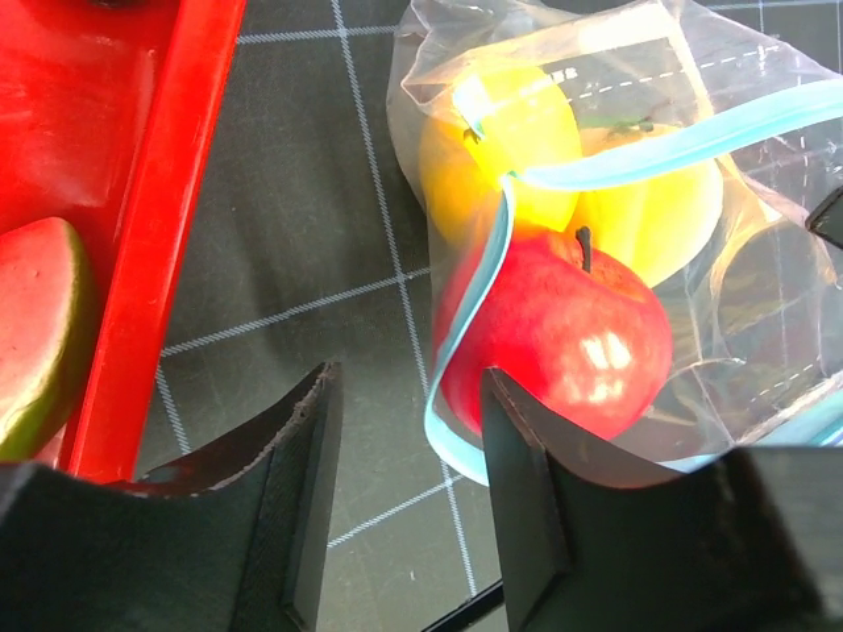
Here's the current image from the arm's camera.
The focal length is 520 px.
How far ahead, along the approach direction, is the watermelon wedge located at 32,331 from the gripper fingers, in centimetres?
1.2 cm
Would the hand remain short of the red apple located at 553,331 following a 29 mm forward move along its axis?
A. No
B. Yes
A
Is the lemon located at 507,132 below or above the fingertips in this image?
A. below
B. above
B
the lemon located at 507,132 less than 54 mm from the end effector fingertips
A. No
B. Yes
A
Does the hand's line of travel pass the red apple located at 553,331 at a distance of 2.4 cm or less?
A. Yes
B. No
B
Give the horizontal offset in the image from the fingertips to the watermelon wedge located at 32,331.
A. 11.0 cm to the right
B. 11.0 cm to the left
B
